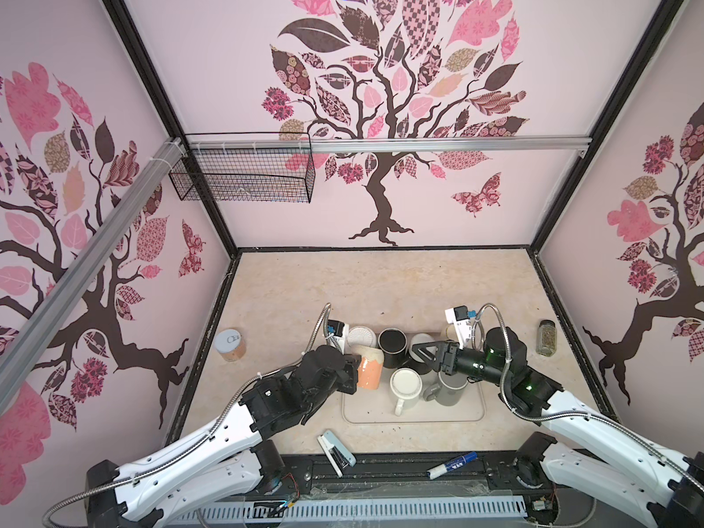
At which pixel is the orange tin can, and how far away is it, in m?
(229, 343), 0.919 m
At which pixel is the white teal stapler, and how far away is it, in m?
(340, 459), 0.760 m
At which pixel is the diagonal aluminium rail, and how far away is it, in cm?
(132, 195), 73.0 cm
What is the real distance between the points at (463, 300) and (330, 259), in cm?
50.4
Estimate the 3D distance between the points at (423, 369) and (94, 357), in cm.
76.9
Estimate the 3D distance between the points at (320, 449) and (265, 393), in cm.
35.4
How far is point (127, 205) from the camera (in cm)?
70.2
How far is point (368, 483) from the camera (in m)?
0.75
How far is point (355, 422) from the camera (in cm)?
82.7
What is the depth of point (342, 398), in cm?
85.8
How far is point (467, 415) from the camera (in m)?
0.84
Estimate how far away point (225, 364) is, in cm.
93.3
